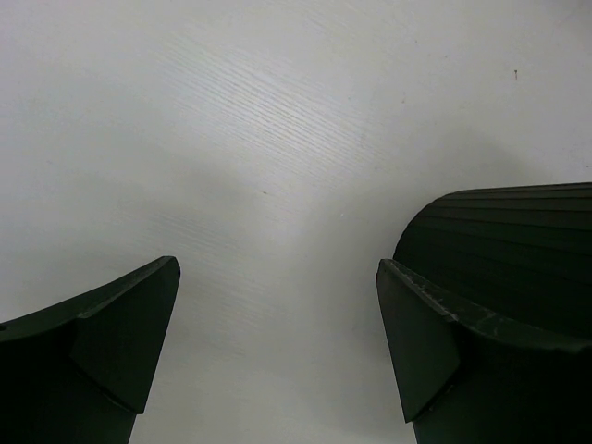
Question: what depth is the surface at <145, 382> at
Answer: 118 mm

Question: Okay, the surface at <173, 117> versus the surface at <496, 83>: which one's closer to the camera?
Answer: the surface at <173, 117>

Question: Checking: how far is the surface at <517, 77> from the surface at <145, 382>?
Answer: 456 mm

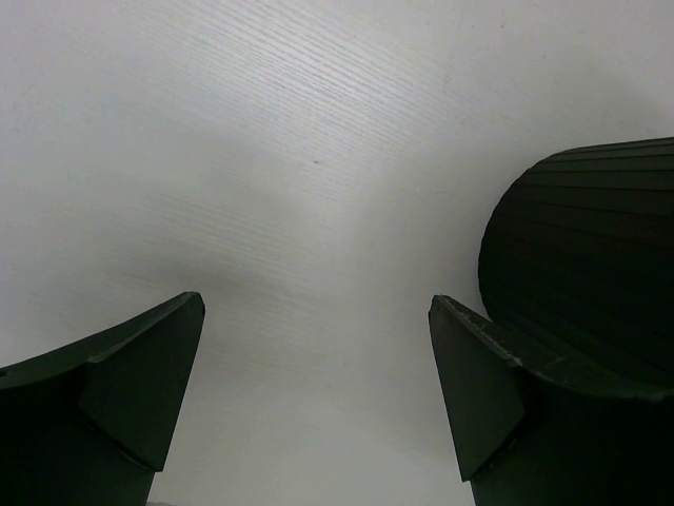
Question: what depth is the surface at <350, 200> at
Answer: 303 mm

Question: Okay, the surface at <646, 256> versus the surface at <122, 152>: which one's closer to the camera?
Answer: the surface at <646, 256>

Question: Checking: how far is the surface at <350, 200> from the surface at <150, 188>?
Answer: 137 mm

